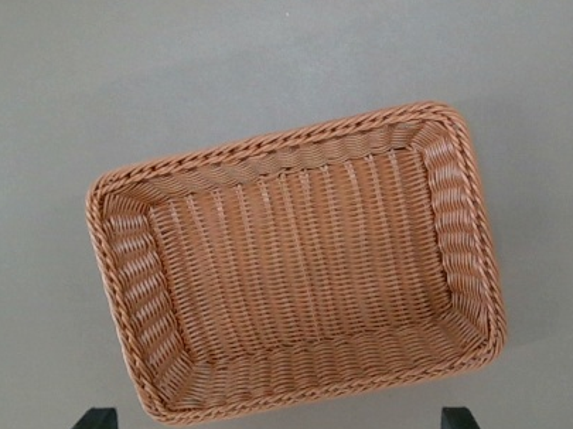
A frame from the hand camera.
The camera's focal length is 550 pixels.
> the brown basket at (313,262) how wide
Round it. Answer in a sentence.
The real-world width of the brown basket at (313,262) is close to 24 cm.
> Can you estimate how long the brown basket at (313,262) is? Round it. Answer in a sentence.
The true length of the brown basket at (313,262), not its pixel size, is 34 cm.
